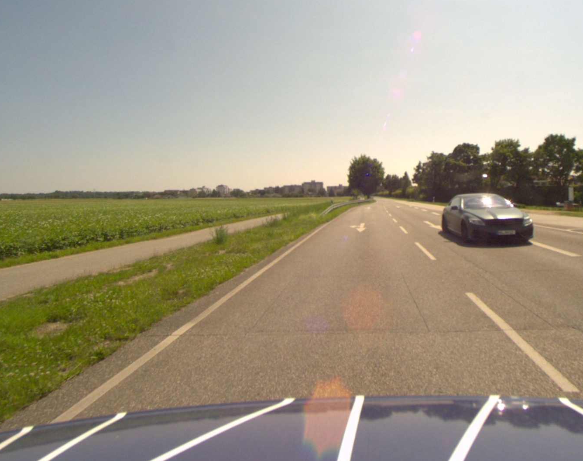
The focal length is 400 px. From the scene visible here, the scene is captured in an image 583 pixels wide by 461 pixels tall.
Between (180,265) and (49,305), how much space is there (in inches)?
137

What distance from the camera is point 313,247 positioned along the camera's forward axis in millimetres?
12579

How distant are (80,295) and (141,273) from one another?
1.79 meters

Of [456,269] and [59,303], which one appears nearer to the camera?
[59,303]

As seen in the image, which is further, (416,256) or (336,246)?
(336,246)

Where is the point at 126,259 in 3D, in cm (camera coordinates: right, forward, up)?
(-457, 1271, -77)

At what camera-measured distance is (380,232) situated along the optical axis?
16.3 m

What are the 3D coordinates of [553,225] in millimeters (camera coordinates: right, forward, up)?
(11317, 15390, 169)

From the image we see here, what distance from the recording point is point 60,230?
17728 mm

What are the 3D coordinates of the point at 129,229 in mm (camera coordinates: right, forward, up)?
(-6916, 19410, 134)

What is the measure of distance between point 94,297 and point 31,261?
603cm

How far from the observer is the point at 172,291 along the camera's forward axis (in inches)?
293

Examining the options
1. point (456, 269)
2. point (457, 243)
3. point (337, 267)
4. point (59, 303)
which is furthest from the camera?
point (457, 243)

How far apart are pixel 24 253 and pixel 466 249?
12555 millimetres

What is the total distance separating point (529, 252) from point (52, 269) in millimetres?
12324

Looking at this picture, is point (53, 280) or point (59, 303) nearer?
point (59, 303)

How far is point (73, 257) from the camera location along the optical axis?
1360cm

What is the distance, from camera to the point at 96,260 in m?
12.9

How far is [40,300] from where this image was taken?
7542 mm

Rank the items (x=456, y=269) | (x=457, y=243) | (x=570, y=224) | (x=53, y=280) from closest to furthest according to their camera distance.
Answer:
1. (x=456, y=269)
2. (x=53, y=280)
3. (x=457, y=243)
4. (x=570, y=224)

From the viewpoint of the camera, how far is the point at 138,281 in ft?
29.4

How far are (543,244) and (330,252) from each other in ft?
20.3

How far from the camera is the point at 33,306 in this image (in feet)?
23.3
